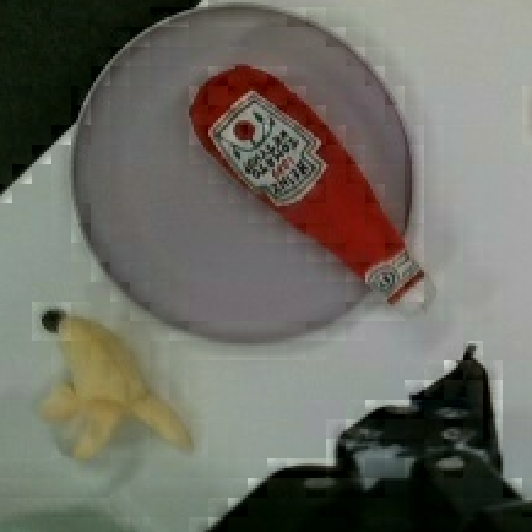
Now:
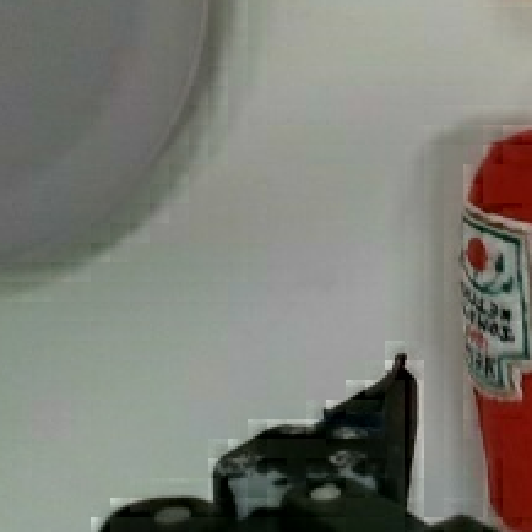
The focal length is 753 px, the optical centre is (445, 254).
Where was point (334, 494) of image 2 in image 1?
on the gripper
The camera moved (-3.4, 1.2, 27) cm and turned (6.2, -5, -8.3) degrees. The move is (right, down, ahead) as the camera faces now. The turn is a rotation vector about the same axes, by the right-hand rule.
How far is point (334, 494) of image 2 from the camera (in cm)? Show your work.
In image 1: it moves with the camera, so can't triangulate
Depth ≈ 9.9 cm
